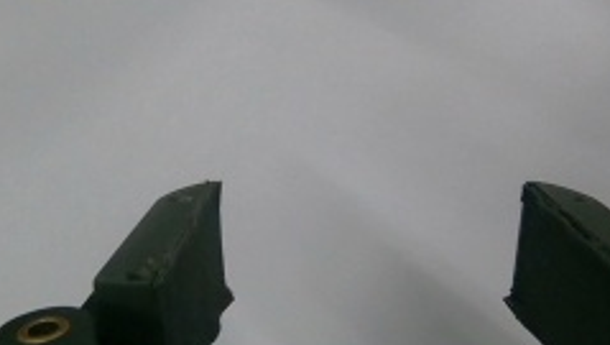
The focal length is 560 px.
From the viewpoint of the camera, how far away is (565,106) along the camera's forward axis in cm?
15.7

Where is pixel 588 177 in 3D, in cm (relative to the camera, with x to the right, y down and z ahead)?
(7.5, 0.1, 14.4)

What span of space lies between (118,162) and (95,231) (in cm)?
2.4

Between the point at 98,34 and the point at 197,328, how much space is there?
0.159 meters

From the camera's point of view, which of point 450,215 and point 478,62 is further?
point 478,62

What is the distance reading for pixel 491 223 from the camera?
0.143 m

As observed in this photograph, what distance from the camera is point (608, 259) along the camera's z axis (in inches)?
2.84

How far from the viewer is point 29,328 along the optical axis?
0.068m

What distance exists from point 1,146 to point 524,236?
0.171m

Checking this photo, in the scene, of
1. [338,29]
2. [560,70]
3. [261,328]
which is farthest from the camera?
[338,29]

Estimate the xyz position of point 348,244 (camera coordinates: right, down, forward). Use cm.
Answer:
(1.2, 1.9, 14.8)

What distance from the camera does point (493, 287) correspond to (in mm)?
135

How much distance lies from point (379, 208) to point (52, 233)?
98 mm

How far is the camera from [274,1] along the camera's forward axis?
0.201m

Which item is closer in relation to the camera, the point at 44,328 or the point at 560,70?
the point at 44,328

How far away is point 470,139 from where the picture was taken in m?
0.157

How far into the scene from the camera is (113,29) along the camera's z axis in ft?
0.691

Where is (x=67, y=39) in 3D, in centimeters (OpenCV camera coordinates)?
(-8.9, -5.0, 21.2)

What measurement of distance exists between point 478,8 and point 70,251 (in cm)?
14.8

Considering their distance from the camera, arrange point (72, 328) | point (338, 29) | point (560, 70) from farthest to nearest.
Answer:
point (338, 29) → point (560, 70) → point (72, 328)

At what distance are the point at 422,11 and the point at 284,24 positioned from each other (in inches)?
1.86

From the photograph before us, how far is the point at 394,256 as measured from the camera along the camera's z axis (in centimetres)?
14.4
